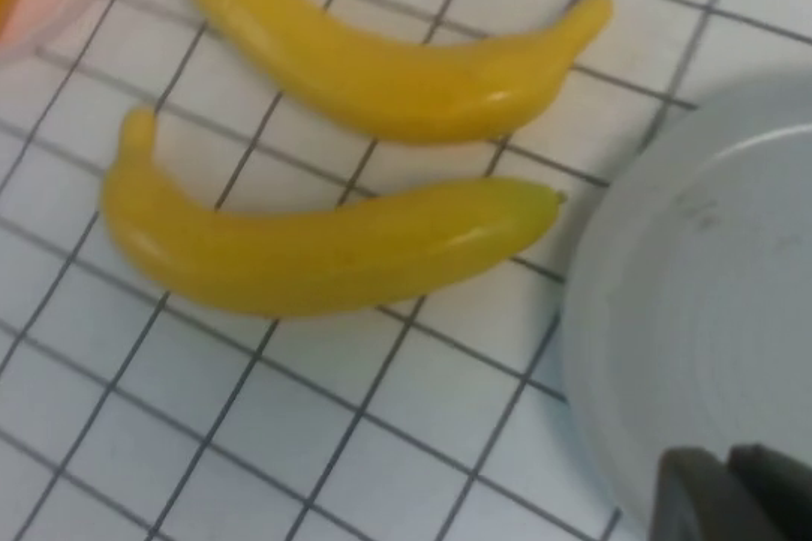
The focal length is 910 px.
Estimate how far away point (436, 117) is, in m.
0.332
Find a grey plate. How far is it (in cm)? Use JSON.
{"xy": [713, 334], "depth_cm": 31.2}
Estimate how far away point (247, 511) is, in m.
0.341
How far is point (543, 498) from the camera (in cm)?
31.7
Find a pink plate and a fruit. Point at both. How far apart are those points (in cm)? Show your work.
Pink plate: at (54, 0), depth ≈ 41.1 cm
Fruit: at (387, 249), depth ≈ 31.7 cm
Gap across the image ≈ 19.2 cm
Depth gap = 41.1 - 31.7 = 9.4 cm
Distance = √(gap across the image² + depth gap²) = √(19.2² + 9.4²) = 21.4 cm
